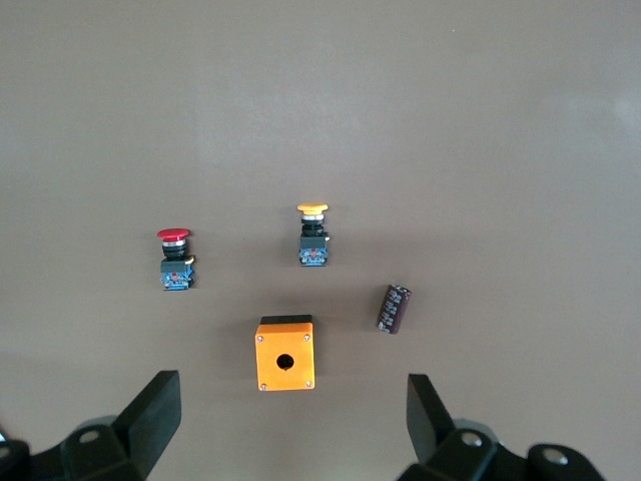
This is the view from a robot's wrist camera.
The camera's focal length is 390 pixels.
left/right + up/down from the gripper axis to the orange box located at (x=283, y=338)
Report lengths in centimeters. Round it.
4 centimeters left, then 10 centimeters down
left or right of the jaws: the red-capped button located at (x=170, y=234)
left
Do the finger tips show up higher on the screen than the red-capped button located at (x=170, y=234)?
no
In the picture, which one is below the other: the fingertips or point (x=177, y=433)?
point (x=177, y=433)
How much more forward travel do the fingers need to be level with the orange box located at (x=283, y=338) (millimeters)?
approx. 312 millimeters
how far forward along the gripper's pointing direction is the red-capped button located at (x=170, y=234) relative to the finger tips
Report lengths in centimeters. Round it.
approx. 33 centimeters
